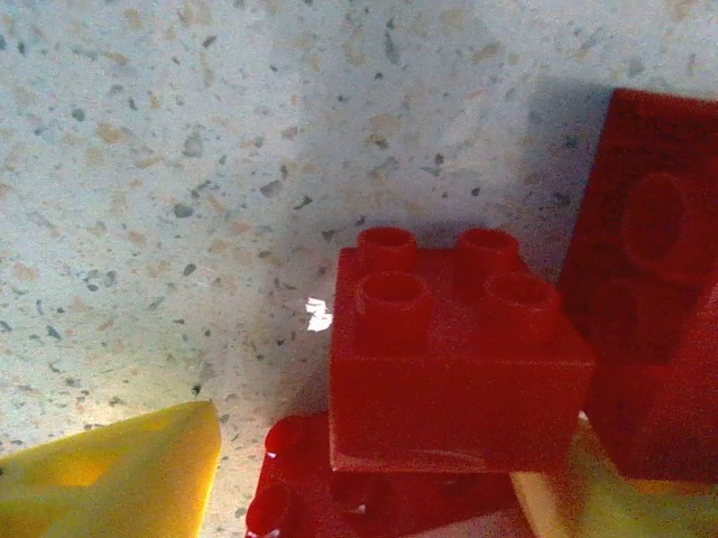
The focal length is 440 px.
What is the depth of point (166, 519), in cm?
7.1
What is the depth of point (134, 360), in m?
0.090
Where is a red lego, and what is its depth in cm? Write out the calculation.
Location: (460, 369)
Edge pixels: (331, 349), (591, 352)
Span in the image = √((591 − 331)² + (352 − 349)²) = 260 px
Actual span ≈ 3.0 cm
Distance from the camera = focal length × actual span ÷ span in the image = 440 × 3.0 ÷ 260 = 5.1 cm
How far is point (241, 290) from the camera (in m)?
0.082
